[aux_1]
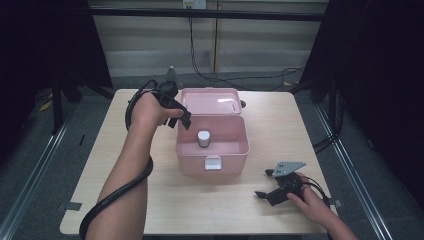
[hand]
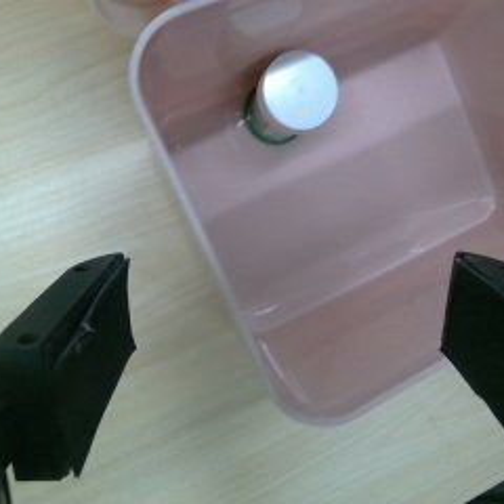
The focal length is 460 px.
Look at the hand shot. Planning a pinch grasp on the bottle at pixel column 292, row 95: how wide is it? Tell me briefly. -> About 3.9 cm.
